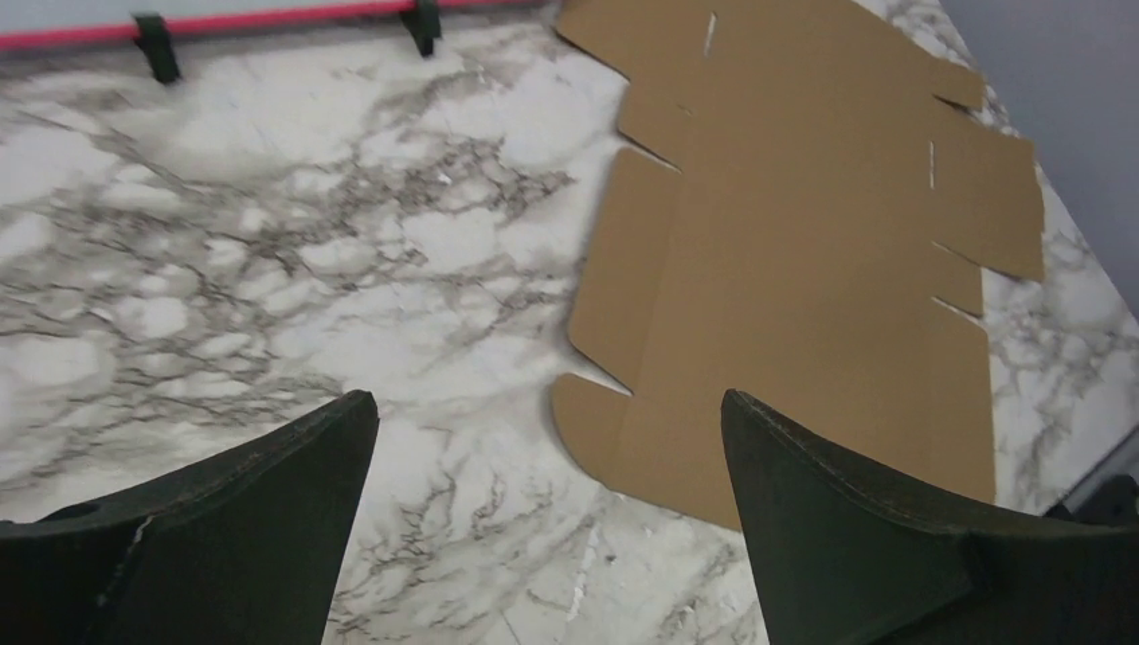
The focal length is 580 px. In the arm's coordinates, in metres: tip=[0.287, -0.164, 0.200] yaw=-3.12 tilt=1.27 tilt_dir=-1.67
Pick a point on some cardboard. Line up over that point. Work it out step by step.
Cardboard: at (813, 204)
Spot straight below the gripper: (436, 484)
Offset right in the image ≈ 0.286 m
Offset up in the image ≈ 0.234 m
Image right, in the arm's axes = (cos(yaw), sin(yaw)) = (cos(-3.12), sin(-3.12)) = (-1.000, -0.022)
Image up, in the arm's axes = (-sin(yaw), cos(yaw)) = (0.022, -1.000)
Move = offset right × image right + offset up × image up = 0.286 × (-1.000, -0.022) + 0.234 × (0.022, -1.000) = (-0.281, -0.240) m
Goal = tip + move = (0.287, -0.164) + (-0.281, -0.240) = (0.006, -0.404) m
Length of the move = √((-0.281)² + (-0.240)²) = 0.370 m
Lined up already (within 0.02 m)? 0.370 ≥ 0.02, so no
